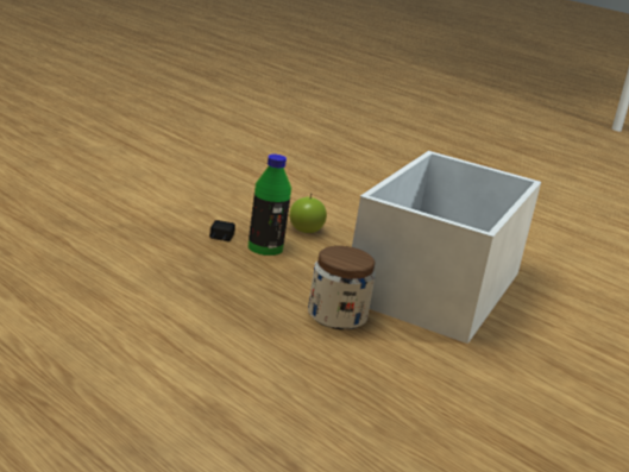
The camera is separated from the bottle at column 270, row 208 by 4.6 feet.
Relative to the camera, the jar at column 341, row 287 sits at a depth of 4.0 feet.
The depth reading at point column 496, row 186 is 4.8 feet.
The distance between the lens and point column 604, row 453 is 3.5 feet.
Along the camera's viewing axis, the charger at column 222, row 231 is 4.8 feet out.
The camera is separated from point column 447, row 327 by 4.1 feet.
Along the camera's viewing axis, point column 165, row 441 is 3.1 feet out.
